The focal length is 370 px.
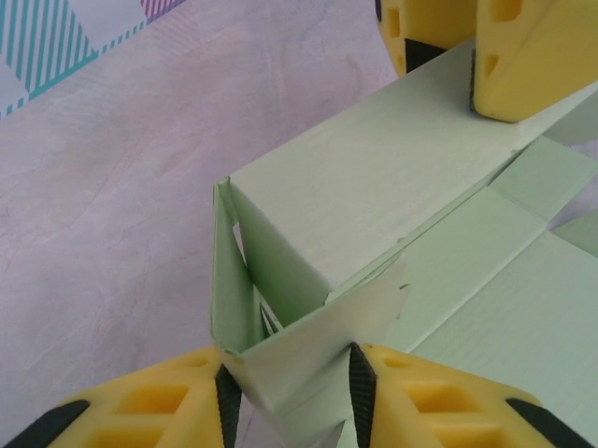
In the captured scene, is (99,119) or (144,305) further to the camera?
(99,119)

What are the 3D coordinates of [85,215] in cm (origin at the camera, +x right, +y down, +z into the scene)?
(-13.0, -0.6, 22.8)

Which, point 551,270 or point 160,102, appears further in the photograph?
point 160,102

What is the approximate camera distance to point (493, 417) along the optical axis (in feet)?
0.19

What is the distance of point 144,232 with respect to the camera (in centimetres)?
21.3

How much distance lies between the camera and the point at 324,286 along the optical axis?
0.242ft

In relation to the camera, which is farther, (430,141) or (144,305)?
(144,305)

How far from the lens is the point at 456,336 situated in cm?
15.4

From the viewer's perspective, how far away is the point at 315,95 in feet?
0.94

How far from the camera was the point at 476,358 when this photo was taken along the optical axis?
0.484ft

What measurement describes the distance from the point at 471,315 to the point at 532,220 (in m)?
0.07

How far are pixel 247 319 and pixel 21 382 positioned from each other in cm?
13.5

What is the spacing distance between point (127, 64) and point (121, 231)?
0.719ft

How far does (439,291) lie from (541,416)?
4.36 inches

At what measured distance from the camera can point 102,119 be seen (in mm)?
296

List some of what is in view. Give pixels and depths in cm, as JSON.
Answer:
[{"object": "box", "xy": [392, 187], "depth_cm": 8.6}]

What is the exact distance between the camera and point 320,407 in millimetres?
105

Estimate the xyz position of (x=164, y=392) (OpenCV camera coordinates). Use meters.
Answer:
(-0.025, 0.033, 0.072)
